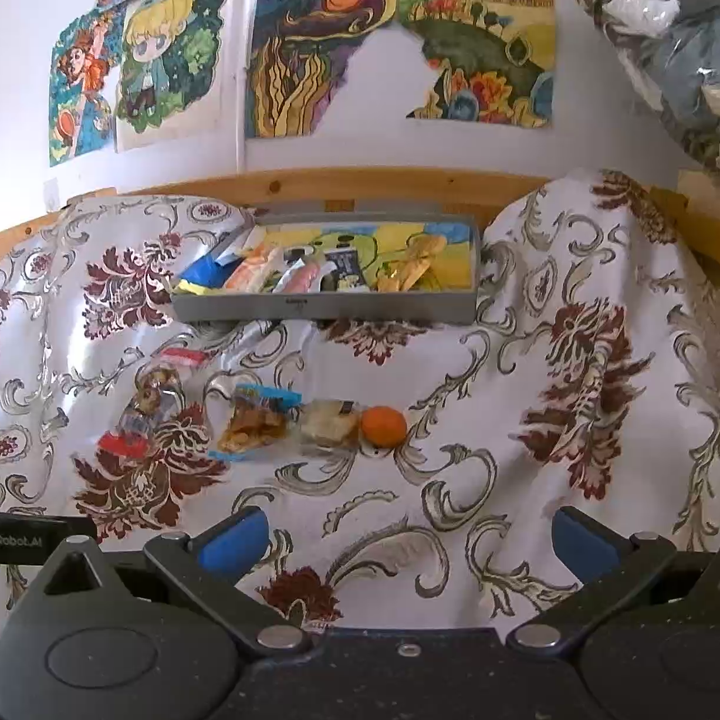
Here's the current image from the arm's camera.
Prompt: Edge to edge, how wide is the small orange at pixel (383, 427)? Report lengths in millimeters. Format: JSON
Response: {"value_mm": 39}

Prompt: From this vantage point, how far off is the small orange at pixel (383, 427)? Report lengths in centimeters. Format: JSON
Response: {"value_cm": 35}

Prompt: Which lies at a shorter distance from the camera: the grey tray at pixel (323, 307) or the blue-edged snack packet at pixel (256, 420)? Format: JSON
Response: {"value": "blue-edged snack packet"}

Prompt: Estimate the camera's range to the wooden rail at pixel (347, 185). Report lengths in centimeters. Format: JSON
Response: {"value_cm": 63}

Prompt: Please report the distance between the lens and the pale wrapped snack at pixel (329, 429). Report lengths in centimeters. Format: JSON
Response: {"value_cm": 35}

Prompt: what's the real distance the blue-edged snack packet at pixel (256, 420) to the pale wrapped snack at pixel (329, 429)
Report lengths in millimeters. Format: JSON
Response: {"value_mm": 71}

